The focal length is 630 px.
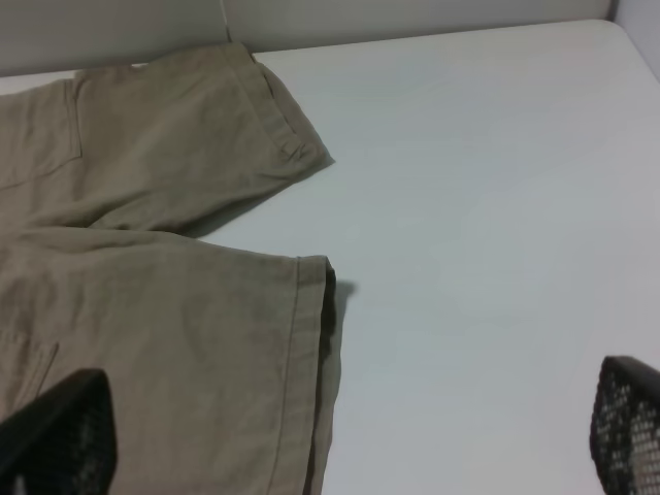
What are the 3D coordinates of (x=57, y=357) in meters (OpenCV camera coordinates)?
(-0.187, 0.074, 0.431)

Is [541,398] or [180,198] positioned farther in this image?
[180,198]

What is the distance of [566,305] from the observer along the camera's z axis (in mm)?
433

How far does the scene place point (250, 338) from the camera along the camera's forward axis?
0.419m

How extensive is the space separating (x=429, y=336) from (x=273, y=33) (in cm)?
39.4

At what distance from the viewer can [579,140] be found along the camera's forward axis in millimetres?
539

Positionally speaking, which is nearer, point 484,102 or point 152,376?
point 152,376

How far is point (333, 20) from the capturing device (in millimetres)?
656

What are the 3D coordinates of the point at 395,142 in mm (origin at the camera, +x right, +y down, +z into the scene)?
(55, -93, 553)

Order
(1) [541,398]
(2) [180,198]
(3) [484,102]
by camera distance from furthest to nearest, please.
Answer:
1. (3) [484,102]
2. (2) [180,198]
3. (1) [541,398]

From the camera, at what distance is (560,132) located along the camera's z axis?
1.797 ft

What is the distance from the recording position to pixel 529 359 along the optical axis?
0.408m

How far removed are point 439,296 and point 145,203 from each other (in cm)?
23.8

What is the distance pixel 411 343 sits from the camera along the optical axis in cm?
42.1

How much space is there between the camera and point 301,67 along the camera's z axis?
63.9 cm

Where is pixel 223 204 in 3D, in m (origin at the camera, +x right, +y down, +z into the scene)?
(-0.086, -0.034, 0.496)

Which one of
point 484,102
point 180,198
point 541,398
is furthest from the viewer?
point 484,102

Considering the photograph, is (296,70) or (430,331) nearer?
(430,331)

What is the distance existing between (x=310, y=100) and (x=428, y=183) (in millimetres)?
157

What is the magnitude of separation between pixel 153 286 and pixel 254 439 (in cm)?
13.7

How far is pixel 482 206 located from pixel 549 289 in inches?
3.51

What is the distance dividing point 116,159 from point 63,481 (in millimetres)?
484

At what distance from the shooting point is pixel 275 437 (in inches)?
14.95
